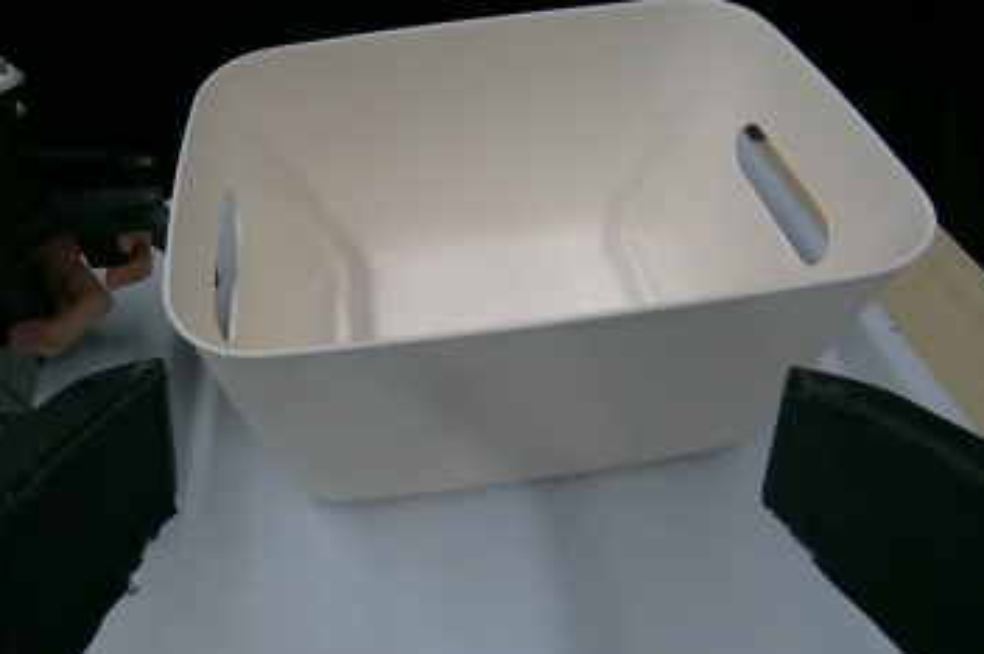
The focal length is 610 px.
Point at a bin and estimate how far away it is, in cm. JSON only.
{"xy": [540, 389], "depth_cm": 21.9}
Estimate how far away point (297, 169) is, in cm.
33.7
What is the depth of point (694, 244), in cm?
34.6
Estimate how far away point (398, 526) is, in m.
0.300
